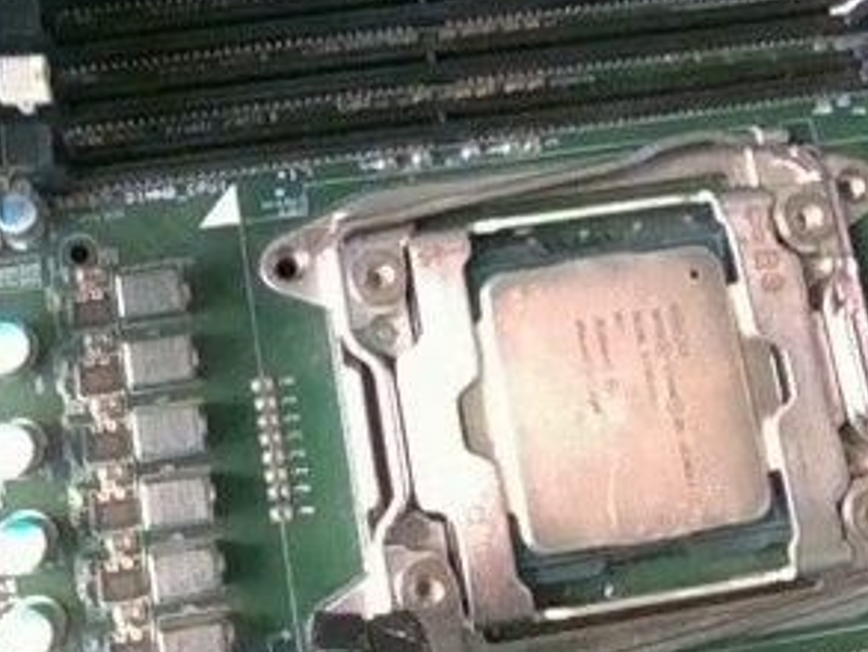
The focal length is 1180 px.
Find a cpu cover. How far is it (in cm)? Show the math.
Pixel: (813, 374)
Edge pixels: (559, 167), (666, 650)
Apparent size = √((666 - 559)² + (650 - 167)²) = 495 px
True size ≈ 7.4 cm
Depth = focal length · true size / apparent size = 1180 · 7.4 / 495 = 17.6 cm
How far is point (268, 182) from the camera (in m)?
0.188
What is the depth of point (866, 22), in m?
0.192
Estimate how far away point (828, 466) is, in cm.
17.6
